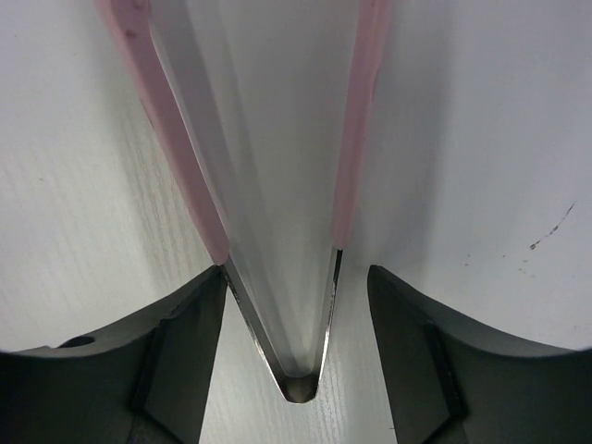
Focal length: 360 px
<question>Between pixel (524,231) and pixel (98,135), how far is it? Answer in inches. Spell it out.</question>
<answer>seven inches</answer>
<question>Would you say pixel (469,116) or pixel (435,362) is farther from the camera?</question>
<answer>pixel (469,116)</answer>
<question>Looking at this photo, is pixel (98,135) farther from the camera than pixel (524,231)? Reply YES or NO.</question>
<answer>NO</answer>
